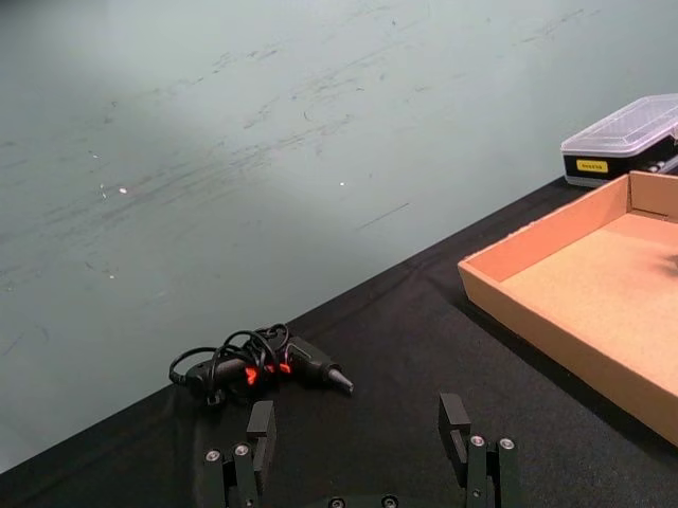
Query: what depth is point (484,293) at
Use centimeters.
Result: 33.9 cm
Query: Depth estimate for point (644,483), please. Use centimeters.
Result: 20.1 cm
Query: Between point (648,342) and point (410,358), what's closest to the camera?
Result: Point (648,342)
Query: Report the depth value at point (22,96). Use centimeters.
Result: 55.0 cm
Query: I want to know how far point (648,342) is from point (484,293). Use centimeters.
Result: 11.2 cm
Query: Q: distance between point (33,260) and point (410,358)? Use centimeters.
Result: 58.2 cm
